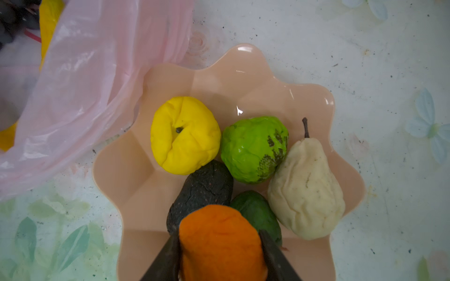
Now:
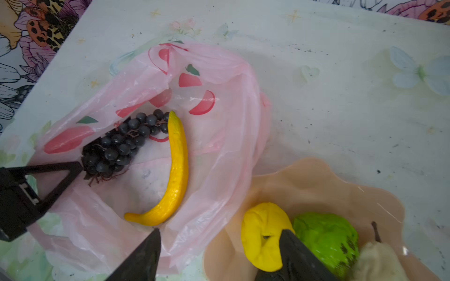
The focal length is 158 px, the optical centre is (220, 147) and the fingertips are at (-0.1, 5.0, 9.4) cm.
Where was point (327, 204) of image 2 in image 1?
[264, 112]
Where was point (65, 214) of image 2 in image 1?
out of view
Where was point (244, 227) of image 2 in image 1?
[153, 122]
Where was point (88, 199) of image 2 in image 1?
out of view
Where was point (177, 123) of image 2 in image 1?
[55, 6]
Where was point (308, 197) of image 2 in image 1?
[244, 107]
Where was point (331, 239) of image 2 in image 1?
[258, 132]
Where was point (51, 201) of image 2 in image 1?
out of view
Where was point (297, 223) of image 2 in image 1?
[228, 128]
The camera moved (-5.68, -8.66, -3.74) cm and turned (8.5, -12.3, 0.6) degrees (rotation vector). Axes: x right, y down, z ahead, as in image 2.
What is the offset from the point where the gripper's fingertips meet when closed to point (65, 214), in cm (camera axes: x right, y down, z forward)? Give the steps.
Match in image 1: out of view, so can't triangulate
Depth ~ 21.0 cm
Right of the camera ~ -20.7 cm
Down from the camera ~ 8.3 cm
Offset = (right, down, depth) - fingertips = (-20.7, 8.3, 21.0) - (-0.1, 5.0, 9.4) = (-20.6, 3.3, 11.6) cm
Between the fingers? no
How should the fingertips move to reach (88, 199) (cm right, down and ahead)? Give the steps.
Match in image 1: out of view, so can't triangulate
Depth ~ 22.8 cm
Right of the camera ~ -19.2 cm
Down from the camera ~ 6.9 cm
Offset = (right, down, depth) - fingertips = (-19.2, 6.9, 22.8) - (-0.1, 5.0, 9.4) = (-19.1, 1.9, 13.4) cm
Between the fingers? no
